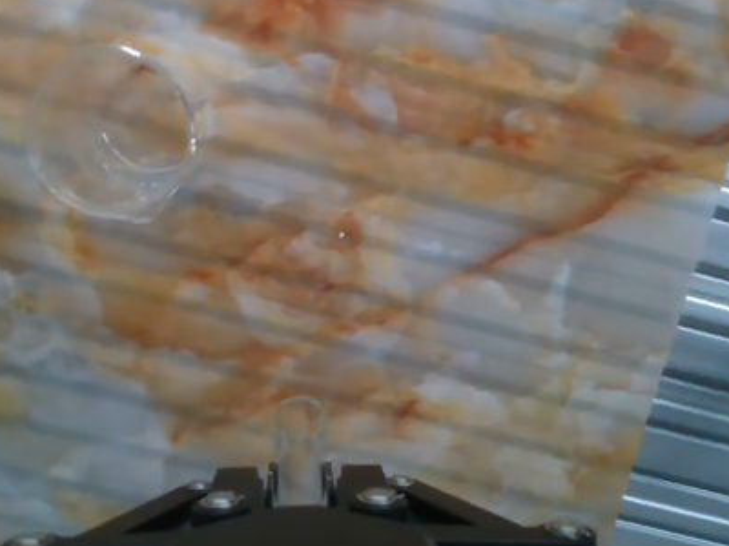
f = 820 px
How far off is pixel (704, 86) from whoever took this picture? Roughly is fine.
56 centimetres
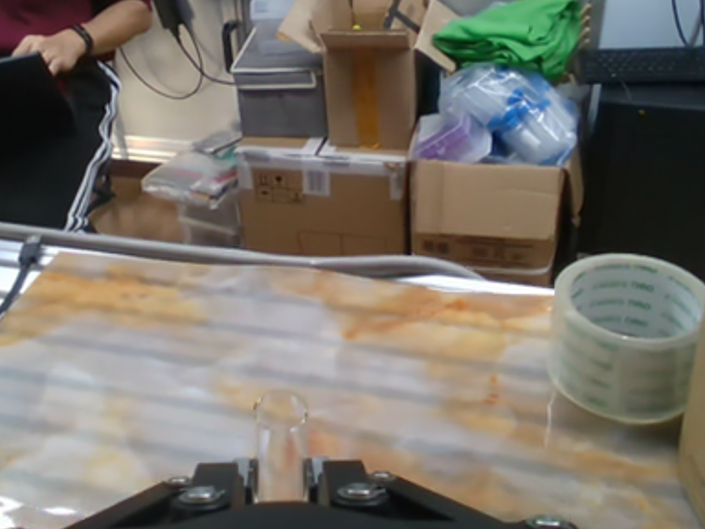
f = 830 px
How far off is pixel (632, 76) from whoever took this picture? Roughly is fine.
173 centimetres
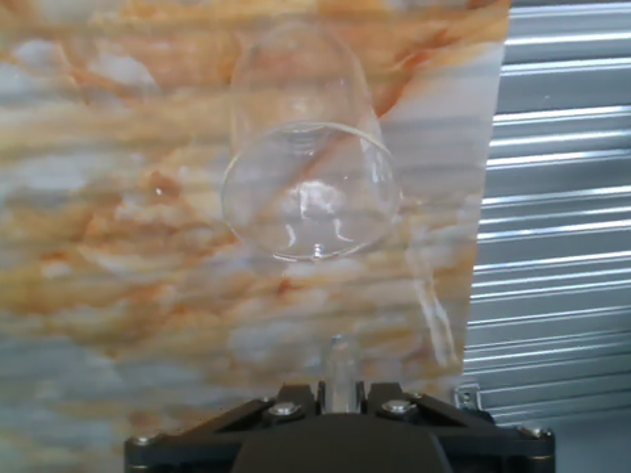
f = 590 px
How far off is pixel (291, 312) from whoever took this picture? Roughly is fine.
55 centimetres
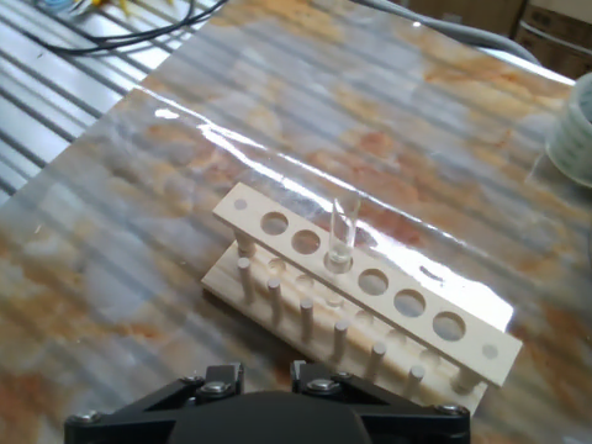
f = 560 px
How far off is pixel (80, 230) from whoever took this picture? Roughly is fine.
52 centimetres
